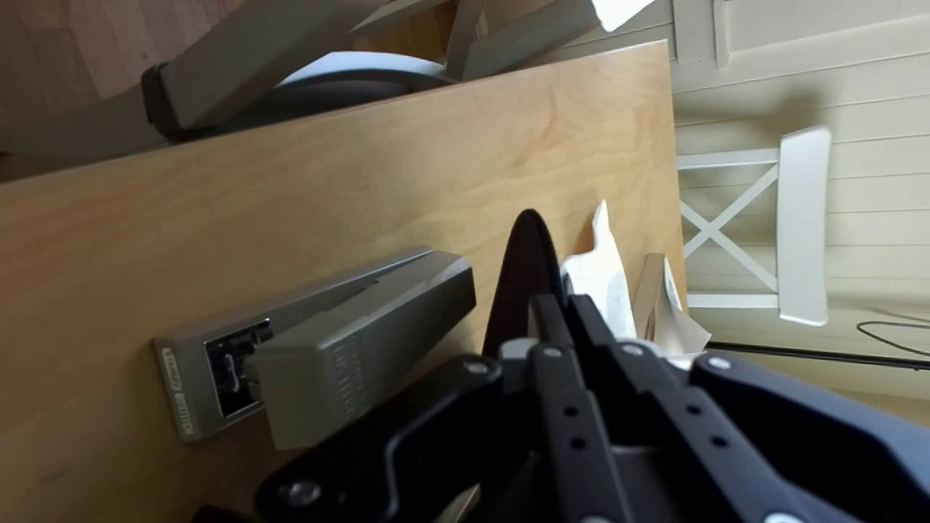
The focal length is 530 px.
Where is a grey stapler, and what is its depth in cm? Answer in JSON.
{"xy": [301, 357], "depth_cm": 16.9}
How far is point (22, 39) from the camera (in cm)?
79.3
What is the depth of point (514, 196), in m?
0.37
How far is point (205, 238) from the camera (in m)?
0.20
